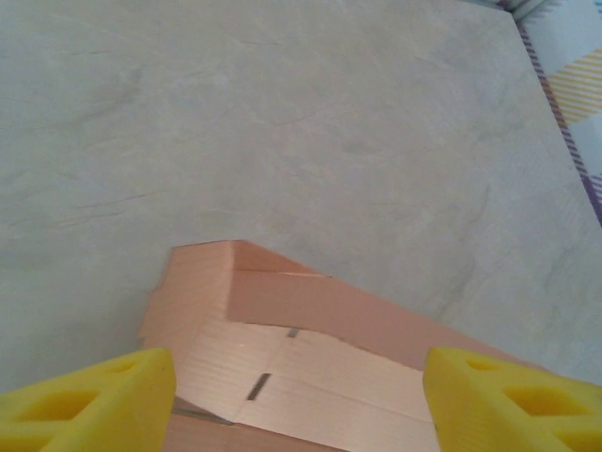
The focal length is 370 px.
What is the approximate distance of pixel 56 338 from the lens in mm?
171

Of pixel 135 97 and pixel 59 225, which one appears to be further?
pixel 135 97

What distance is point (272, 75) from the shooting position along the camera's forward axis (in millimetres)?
280

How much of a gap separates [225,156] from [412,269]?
0.173m

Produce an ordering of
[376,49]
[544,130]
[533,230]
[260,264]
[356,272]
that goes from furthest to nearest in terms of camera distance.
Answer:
[544,130]
[533,230]
[376,49]
[356,272]
[260,264]

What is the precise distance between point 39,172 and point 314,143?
0.586ft

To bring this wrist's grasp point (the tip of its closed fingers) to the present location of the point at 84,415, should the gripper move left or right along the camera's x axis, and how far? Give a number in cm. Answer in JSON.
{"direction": "left", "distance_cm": 3.6}

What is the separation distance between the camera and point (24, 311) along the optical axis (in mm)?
168

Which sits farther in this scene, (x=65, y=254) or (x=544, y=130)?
(x=544, y=130)

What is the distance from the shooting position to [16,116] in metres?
0.186

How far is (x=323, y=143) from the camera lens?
0.288m

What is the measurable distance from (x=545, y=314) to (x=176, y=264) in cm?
38.2

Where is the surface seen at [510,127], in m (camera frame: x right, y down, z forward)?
(0.266, -0.123, 0.454)

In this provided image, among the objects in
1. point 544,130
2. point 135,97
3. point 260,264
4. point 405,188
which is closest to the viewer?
point 260,264

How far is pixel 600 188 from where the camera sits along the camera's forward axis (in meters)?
0.550

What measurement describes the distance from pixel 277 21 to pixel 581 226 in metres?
0.466

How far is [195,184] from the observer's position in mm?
226

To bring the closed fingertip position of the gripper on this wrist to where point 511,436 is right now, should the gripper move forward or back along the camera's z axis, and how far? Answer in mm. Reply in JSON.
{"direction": "back", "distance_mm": 35}

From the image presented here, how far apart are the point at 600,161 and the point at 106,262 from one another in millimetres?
675

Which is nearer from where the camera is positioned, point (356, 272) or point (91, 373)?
point (91, 373)

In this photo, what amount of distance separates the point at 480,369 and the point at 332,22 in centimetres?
33.6

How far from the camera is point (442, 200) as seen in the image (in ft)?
1.136

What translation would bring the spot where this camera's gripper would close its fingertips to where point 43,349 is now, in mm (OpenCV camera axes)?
(-116, 21, 74)

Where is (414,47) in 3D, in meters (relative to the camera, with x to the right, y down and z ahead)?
(0.127, -0.192, 0.393)

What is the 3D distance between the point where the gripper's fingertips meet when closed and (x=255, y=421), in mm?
129

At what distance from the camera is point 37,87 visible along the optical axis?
195 mm

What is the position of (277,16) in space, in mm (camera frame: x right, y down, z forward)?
(-15, -172, 300)
